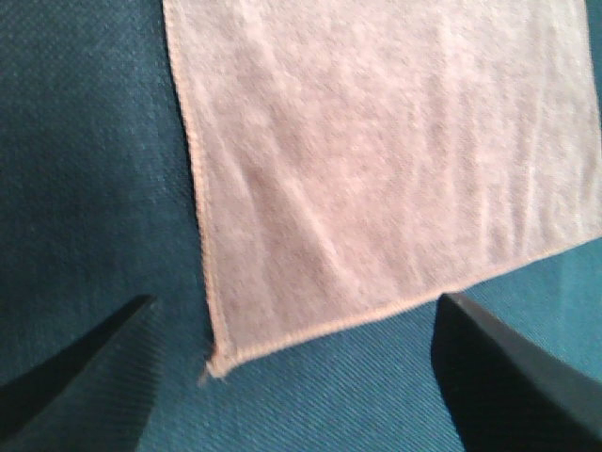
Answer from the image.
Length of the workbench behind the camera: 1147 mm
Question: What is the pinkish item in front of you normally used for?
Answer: It looks like a cloth or small towel, normally used for wiping or drying things.

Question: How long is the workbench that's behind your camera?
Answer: 1147 mm

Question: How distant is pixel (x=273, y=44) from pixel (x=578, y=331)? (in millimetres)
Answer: roughly 278mm

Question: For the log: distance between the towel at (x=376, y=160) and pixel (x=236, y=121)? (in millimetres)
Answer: roughly 72mm

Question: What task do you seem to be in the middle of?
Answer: I seem to be handling or folding a cloth laid on a dark surface.

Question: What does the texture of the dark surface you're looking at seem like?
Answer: It has a fine woven texture, like fabric.

